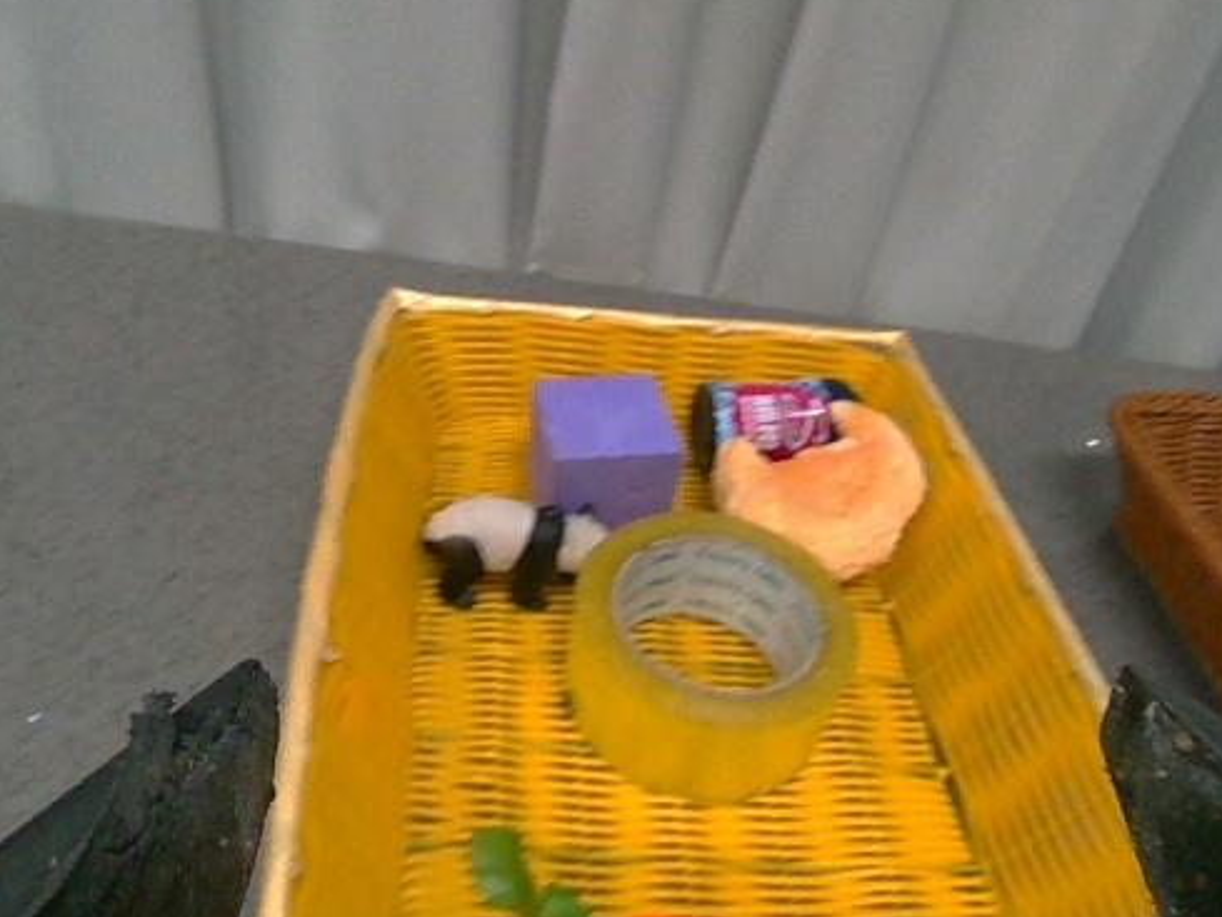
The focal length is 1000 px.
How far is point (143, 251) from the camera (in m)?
0.622
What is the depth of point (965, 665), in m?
0.411
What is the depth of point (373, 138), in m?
0.609
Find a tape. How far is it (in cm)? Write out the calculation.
Location: (700, 740)
Edges: (576, 601), (828, 712)
Size in pixels = √((828 - 576)² + (712 - 601)²) = 275 px
Physical size ≈ 10.0 cm
Depth = focal length × physical size / size in pixels = 1000 × 10.0 / 275 = 36.4 cm
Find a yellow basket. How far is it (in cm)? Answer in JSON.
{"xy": [950, 838], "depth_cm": 37.7}
